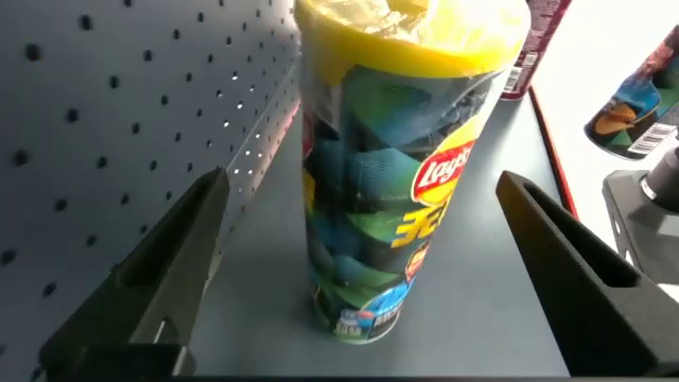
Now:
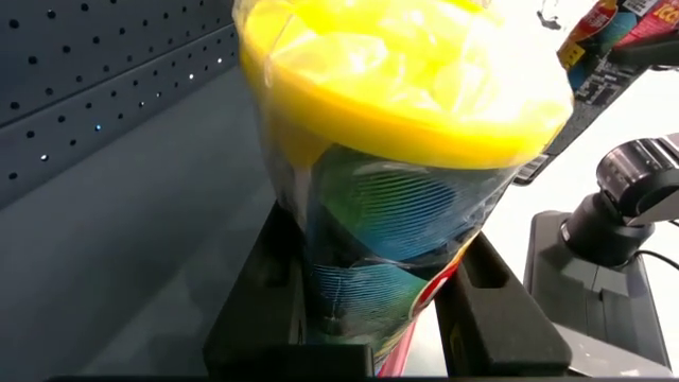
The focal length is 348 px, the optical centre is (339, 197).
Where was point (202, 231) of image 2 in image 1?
hidden
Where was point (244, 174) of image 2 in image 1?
hidden
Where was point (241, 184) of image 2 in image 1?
hidden
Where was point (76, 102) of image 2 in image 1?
hidden
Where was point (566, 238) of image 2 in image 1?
[651, 196]
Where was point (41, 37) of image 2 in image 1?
[189, 142]
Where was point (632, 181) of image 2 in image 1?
out of view
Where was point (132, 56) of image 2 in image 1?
[243, 128]
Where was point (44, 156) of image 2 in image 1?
hidden
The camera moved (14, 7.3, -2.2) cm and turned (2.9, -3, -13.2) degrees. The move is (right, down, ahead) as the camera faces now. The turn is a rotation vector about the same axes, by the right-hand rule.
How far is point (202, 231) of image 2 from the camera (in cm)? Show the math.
Match in image 1: hidden, so can't triangulate
Depth by eye ≈ 27.1 cm
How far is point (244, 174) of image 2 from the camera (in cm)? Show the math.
Match in image 1: hidden, so can't triangulate
Depth by eye ≈ 32.1 cm
